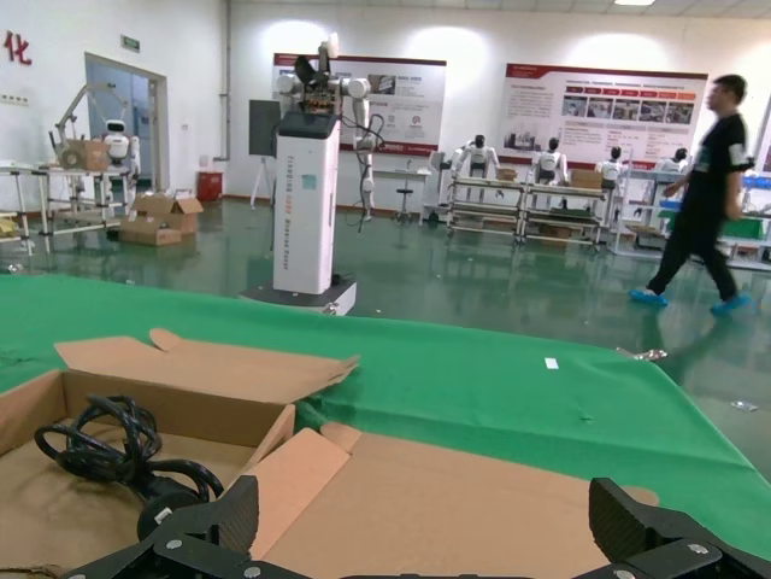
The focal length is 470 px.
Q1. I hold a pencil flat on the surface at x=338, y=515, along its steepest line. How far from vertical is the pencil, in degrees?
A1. 82

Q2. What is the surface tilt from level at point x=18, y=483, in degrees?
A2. 3

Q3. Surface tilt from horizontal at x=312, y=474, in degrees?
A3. 41

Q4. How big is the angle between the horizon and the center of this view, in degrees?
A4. 16

